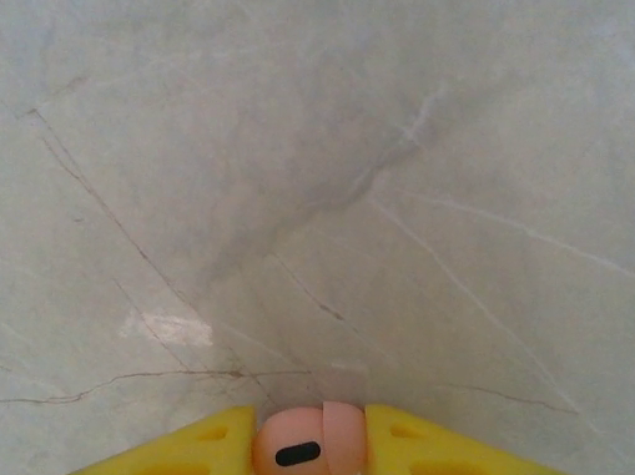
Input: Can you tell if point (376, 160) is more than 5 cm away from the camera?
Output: yes
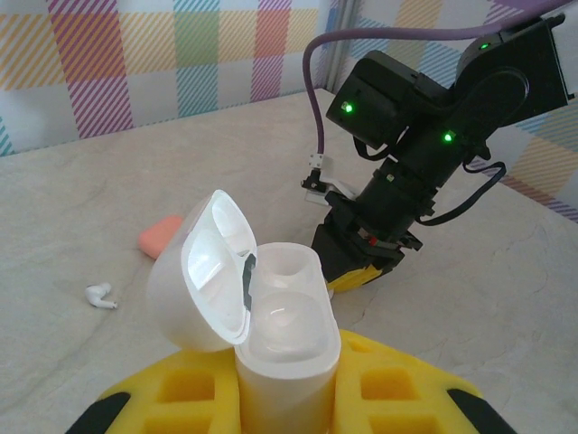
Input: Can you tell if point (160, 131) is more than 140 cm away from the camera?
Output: no
